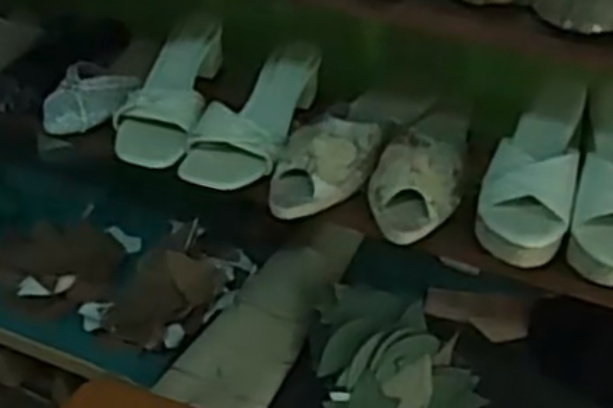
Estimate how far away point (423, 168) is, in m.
0.932
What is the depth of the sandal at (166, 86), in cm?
106.1
